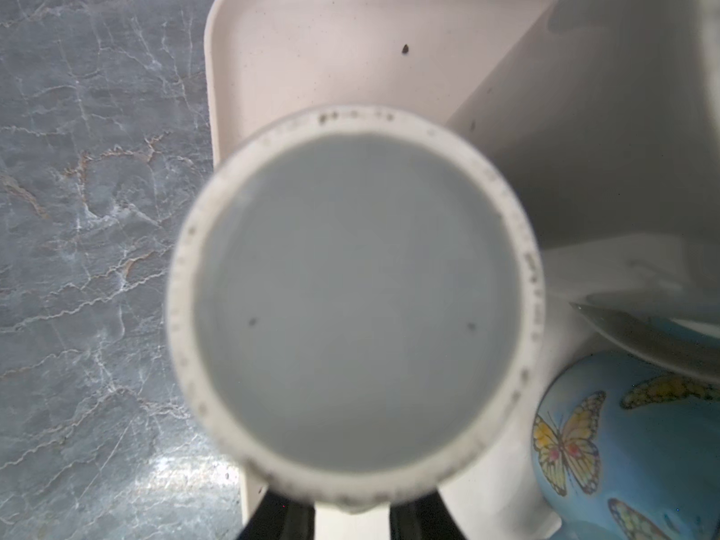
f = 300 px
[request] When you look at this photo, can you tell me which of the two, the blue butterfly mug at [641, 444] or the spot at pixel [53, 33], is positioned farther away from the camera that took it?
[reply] The spot at pixel [53, 33]
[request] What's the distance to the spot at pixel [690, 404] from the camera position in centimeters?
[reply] 10.5 cm
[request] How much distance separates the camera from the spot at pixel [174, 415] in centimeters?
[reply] 14.2 cm
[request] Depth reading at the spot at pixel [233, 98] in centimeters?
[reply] 13.4 cm
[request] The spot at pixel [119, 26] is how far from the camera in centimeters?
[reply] 13.4 cm
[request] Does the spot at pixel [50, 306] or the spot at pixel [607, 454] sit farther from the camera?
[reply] The spot at pixel [50, 306]
